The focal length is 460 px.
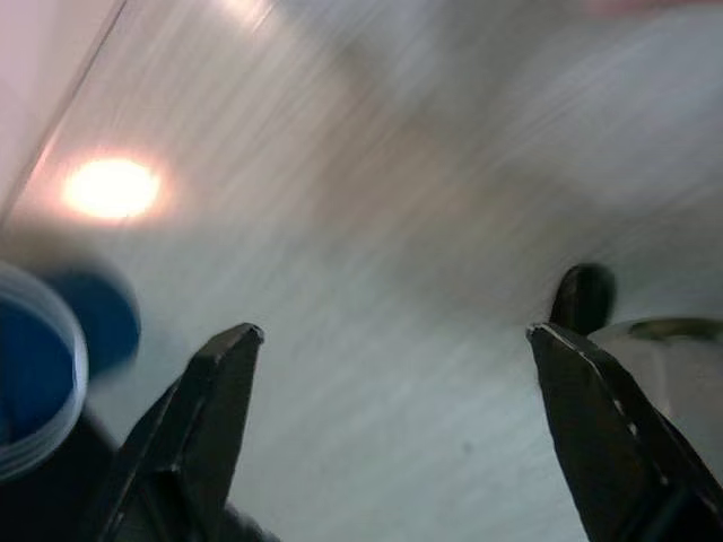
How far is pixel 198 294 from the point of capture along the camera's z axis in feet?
2.576

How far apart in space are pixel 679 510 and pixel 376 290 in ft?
1.921

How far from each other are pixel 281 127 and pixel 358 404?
42.3cm

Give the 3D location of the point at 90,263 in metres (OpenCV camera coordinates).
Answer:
(-0.500, -0.011, 0.837)

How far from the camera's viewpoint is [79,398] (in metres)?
0.678

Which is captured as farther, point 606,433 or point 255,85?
point 255,85

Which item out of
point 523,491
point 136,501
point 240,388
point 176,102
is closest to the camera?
point 136,501

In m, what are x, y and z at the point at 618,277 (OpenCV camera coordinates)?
(0.304, 0.009, 0.555)

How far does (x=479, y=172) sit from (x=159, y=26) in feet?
1.863

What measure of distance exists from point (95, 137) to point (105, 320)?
0.326m

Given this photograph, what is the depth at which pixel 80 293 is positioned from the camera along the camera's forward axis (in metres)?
0.741

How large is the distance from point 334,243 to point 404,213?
11.2 centimetres

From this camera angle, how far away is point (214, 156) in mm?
732

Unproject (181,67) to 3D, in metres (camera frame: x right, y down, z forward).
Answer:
(-0.294, -0.323, 0.734)

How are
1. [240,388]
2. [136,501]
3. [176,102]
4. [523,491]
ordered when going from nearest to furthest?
[136,501], [240,388], [523,491], [176,102]

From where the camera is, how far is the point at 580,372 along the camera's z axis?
0.293 feet

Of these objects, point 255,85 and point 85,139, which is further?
point 85,139

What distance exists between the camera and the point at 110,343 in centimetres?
74.9

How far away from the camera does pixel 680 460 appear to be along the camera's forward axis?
0.068 meters

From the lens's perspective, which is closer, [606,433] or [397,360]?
[606,433]

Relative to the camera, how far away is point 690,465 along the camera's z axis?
0.220 feet

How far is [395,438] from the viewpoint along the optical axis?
2.191ft

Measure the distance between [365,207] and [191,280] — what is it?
0.345m
